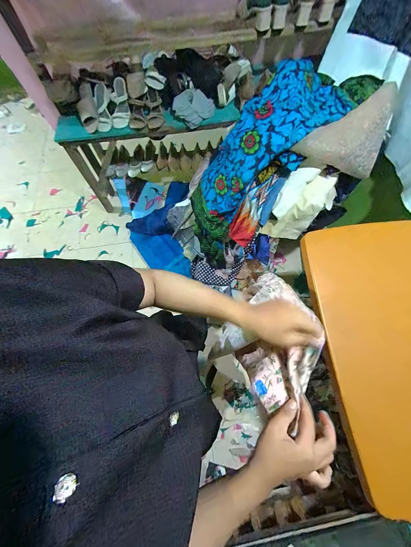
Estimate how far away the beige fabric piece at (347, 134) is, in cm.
71.8
